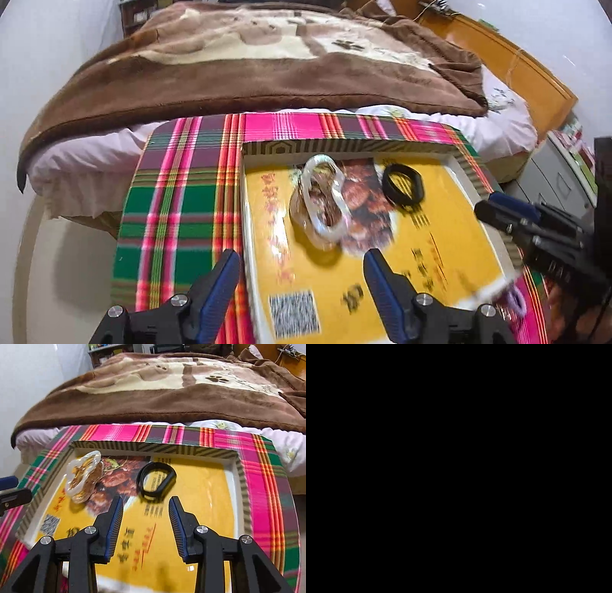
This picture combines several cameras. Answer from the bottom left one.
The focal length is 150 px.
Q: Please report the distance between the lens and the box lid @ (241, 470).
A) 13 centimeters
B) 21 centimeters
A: B
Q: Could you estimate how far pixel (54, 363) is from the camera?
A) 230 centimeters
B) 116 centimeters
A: B
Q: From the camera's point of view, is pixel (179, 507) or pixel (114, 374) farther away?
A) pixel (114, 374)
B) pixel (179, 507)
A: A
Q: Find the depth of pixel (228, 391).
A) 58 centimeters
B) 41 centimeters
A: A
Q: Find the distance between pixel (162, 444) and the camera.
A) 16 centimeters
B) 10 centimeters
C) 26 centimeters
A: C
